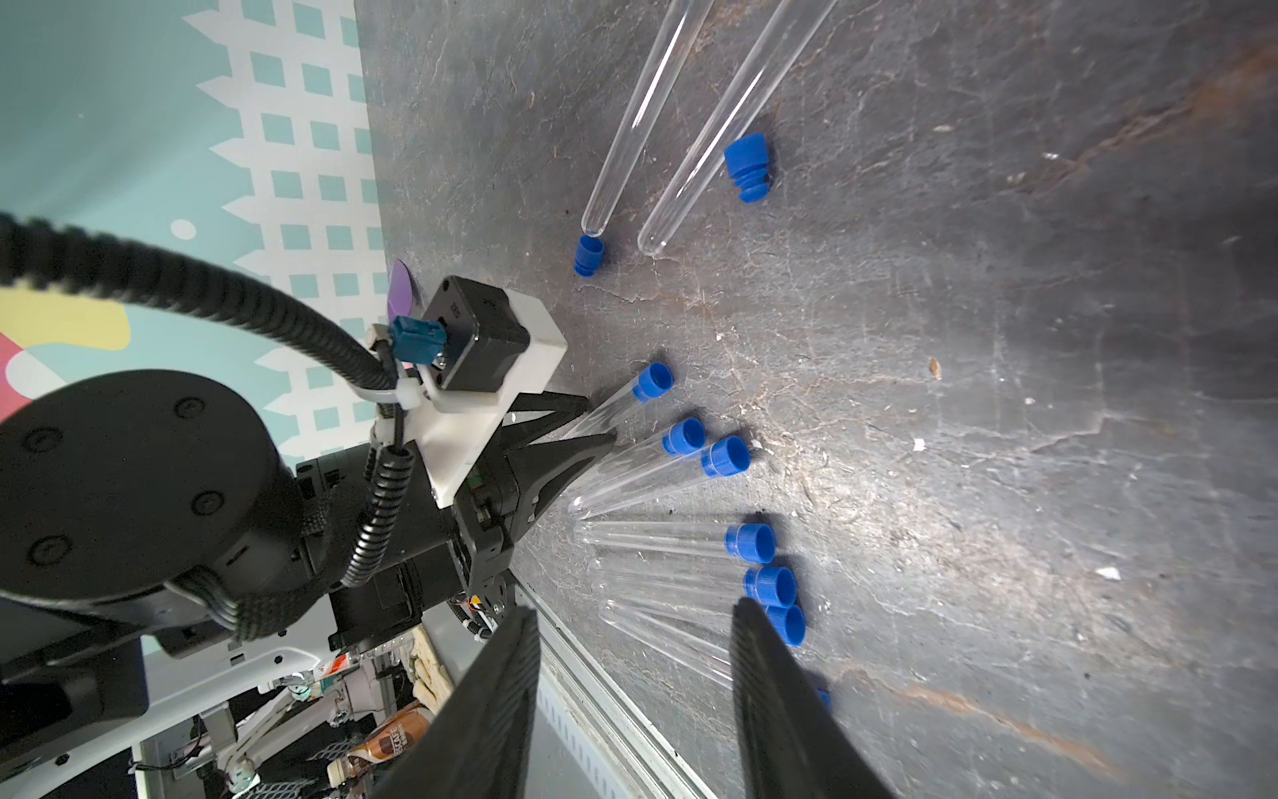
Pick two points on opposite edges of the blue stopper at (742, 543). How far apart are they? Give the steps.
Real size ~ 2.2 cm
Edges: (725, 543), (775, 543)
Size in pixels = 775 - 725 = 50 px
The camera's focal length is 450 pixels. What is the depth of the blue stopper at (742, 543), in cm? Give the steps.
Distance from the camera = focal length * real size / size in pixels = 450 * 2.2 / 50 = 19.8 cm
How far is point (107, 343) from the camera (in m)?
0.501
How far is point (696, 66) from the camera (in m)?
0.191
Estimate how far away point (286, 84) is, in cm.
55.2
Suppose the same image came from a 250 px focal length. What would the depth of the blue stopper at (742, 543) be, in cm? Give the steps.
Distance from the camera = focal length * real size / size in pixels = 250 * 2.2 / 50 = 11.0 cm
